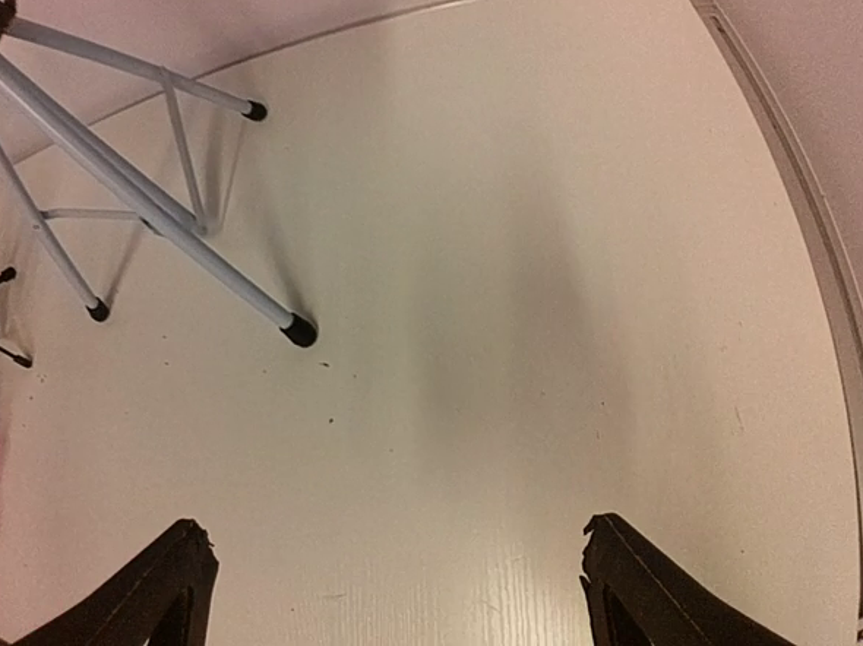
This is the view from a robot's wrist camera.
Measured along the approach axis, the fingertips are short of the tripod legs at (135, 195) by 21.6cm.
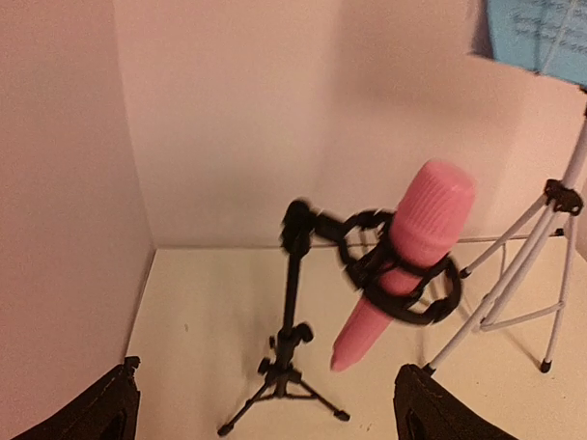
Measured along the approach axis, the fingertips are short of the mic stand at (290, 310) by 15.8cm.
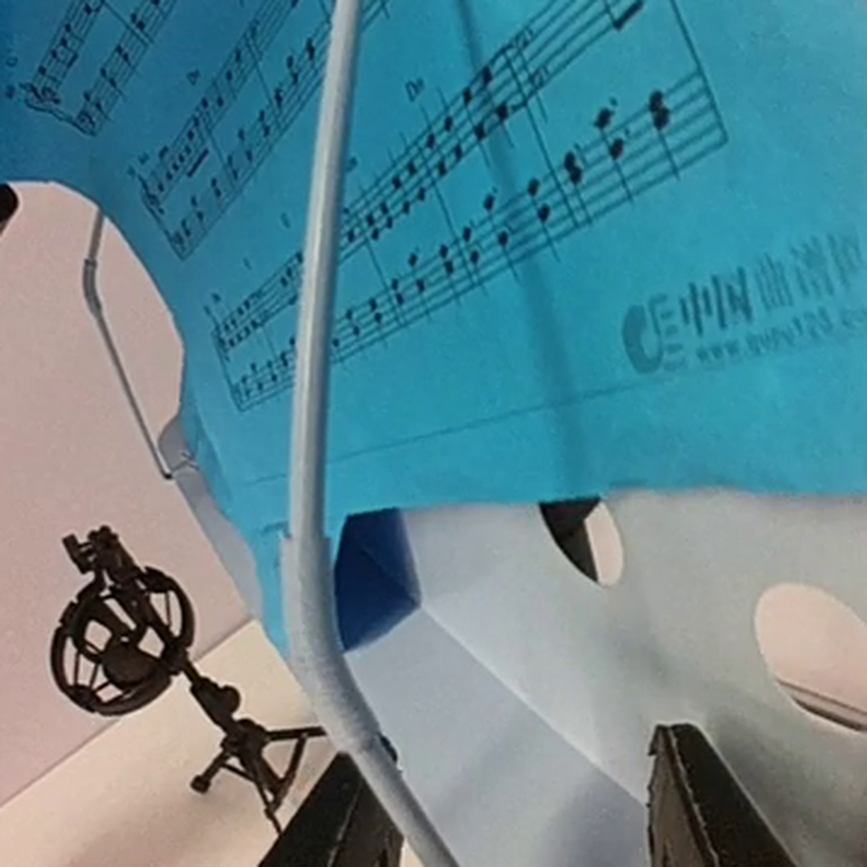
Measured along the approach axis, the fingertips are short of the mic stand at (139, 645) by 24.6cm.
